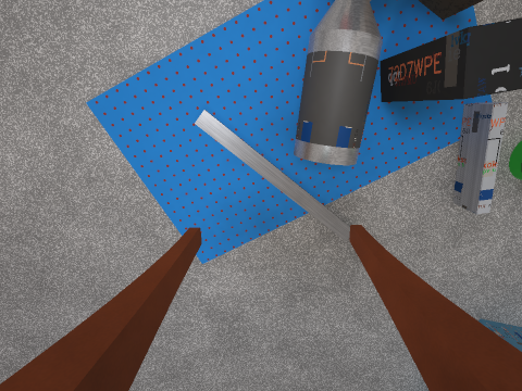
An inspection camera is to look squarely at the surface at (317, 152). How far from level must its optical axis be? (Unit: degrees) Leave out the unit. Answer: 61
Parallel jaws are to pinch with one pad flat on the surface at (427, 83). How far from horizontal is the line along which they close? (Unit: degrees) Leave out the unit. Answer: 0
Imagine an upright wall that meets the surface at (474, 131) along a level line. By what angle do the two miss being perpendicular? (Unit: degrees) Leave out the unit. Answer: 90
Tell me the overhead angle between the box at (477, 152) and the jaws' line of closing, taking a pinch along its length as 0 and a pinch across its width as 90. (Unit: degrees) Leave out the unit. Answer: 84
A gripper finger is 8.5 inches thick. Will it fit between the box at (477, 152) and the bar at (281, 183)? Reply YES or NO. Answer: NO
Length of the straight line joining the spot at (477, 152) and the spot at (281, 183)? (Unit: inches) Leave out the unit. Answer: 7.9
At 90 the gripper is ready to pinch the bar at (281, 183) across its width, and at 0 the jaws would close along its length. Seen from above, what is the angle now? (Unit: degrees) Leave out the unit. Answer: 41
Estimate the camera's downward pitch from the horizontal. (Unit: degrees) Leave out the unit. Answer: 71
